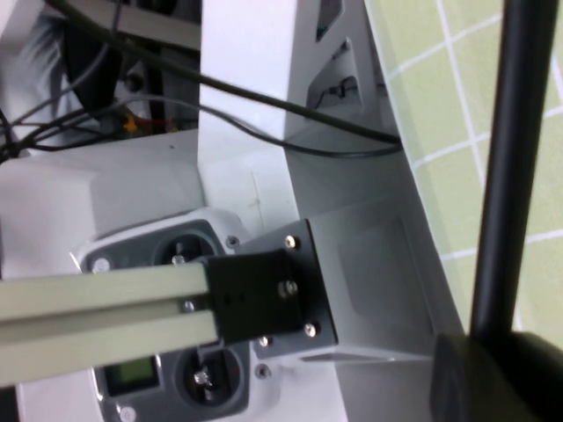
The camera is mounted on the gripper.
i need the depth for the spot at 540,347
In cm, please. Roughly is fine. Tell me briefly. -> It's about 10 centimeters away.
